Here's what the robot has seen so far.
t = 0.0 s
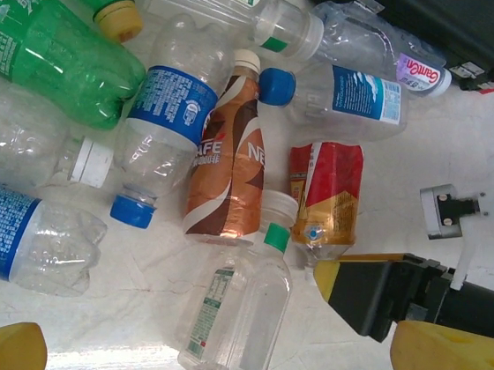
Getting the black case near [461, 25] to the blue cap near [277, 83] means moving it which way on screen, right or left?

Left.

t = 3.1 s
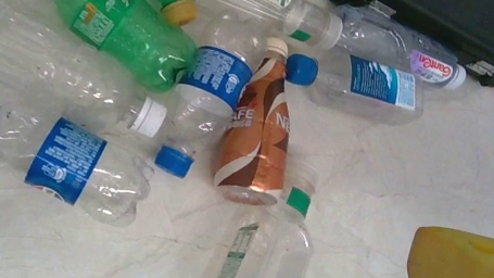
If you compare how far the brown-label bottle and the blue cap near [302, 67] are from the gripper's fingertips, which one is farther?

The blue cap.

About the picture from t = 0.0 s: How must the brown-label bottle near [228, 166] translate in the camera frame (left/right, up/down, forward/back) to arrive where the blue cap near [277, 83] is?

1.7 inches right, 3.0 inches up, 1.4 inches forward.

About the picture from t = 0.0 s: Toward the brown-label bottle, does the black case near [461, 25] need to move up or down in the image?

Down.

